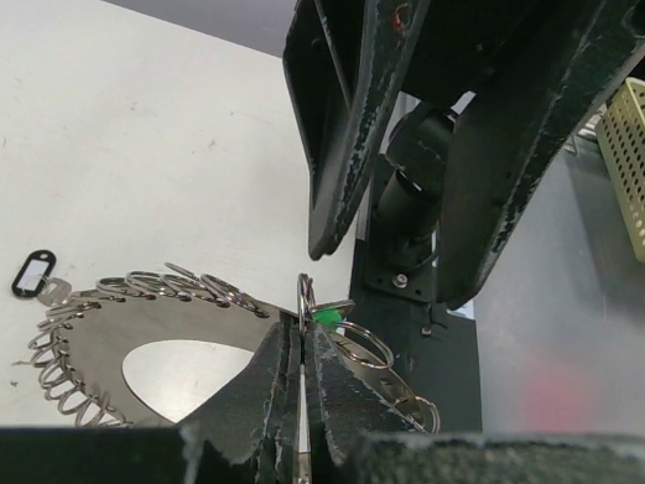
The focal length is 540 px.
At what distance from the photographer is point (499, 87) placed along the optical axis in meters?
0.151

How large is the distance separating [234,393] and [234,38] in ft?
2.494

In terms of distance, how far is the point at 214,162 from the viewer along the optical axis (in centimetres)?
55.4

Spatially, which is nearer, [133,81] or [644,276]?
[133,81]

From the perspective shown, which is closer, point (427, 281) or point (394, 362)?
point (394, 362)

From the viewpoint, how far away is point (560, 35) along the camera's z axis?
12.8 centimetres

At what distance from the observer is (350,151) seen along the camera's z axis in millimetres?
119

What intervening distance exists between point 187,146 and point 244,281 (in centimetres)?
17.6

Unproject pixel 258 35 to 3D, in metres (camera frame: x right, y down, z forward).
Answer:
(-0.091, -0.291, 0.769)

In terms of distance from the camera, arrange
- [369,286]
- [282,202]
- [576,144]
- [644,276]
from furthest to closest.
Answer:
[576,144] > [644,276] > [282,202] > [369,286]

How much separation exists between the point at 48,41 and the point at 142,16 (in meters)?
0.129

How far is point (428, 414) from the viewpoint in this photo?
1.444ft

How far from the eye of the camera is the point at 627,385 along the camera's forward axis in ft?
1.737

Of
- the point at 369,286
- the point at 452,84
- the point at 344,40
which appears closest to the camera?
the point at 344,40

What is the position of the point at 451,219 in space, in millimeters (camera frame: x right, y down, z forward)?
(35, -6, 149)

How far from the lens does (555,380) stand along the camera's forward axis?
507 millimetres

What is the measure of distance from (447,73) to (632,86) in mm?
729

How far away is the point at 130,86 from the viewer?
0.593 meters

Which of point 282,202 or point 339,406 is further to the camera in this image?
point 282,202

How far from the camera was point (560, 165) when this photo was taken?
748mm

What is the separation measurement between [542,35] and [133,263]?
0.382 m

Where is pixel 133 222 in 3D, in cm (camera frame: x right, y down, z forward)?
(-16.8, -1.7, 47.4)

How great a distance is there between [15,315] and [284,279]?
0.711 ft
